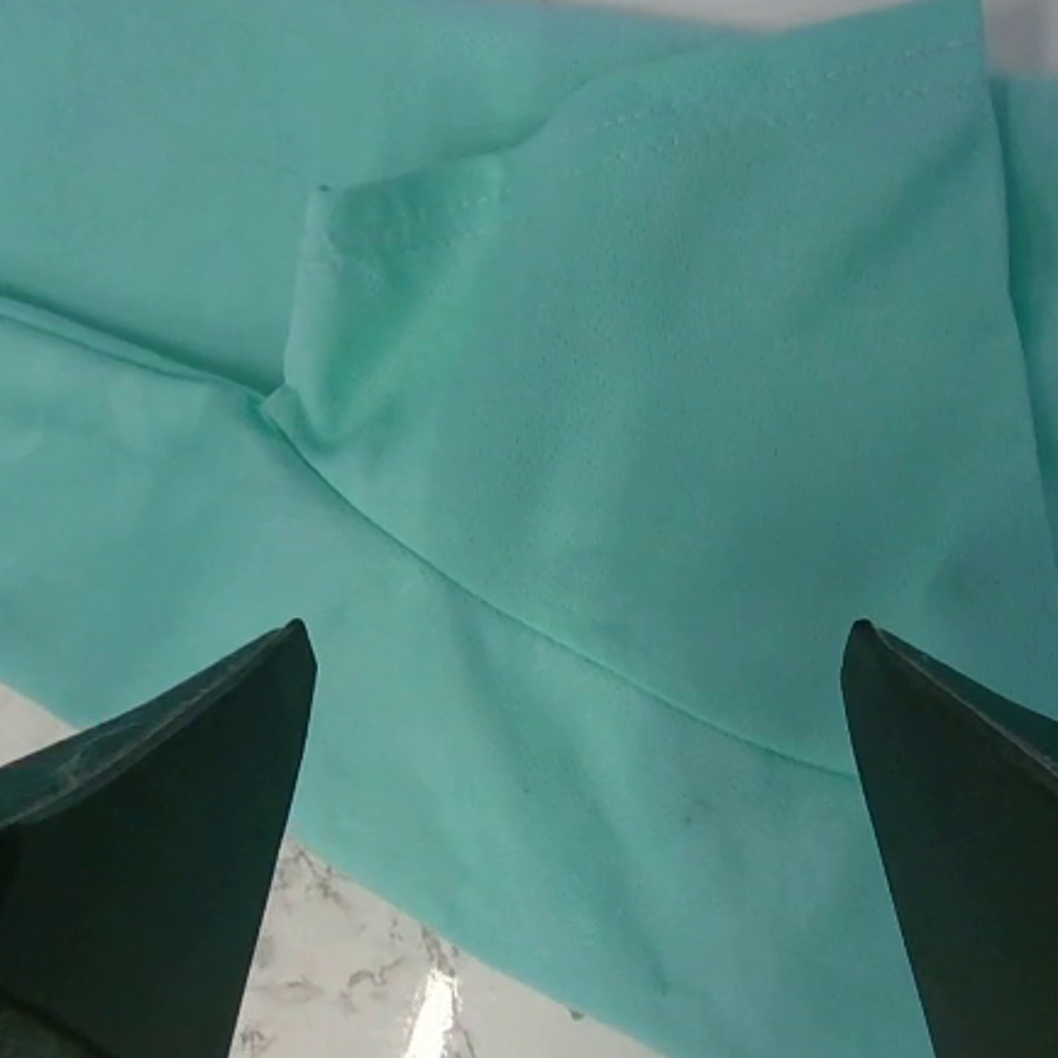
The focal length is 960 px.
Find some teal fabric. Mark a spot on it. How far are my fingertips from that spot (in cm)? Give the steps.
Where the fingertips would meet: pixel (574, 651), depth ≈ 14.9 cm
Teal fabric: pixel (577, 357), depth ≈ 20.7 cm
Ahead = object depth - fingertip depth = 20.7 - 14.9 = 5.8 cm
Right of the fingertips ≈ 0.0 cm
Down from the fingertips ≈ -5.5 cm
Straight-line distance = √(ahead² + right² + down²) = √(5.8² + 0.0² + (-5.5)²) = 8.0 cm
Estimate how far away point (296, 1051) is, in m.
0.268
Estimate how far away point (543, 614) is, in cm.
21.9
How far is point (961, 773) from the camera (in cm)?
10.5
